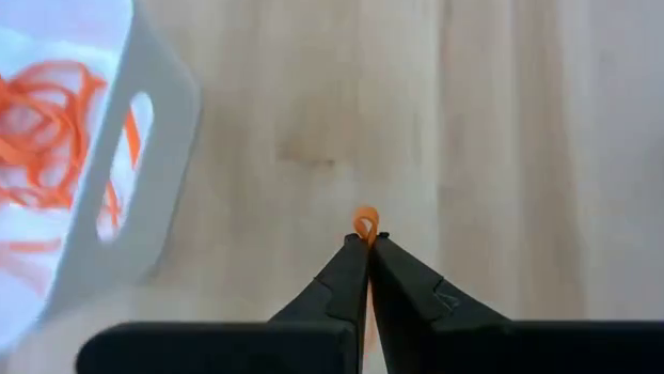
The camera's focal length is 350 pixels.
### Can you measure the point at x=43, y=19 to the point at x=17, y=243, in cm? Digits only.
13.1

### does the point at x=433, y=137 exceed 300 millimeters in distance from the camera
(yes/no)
no

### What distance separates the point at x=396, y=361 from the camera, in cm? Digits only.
7.6

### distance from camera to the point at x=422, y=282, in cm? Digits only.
7.2

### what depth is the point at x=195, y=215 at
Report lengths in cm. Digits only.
19.3

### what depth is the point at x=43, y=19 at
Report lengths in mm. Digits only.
206

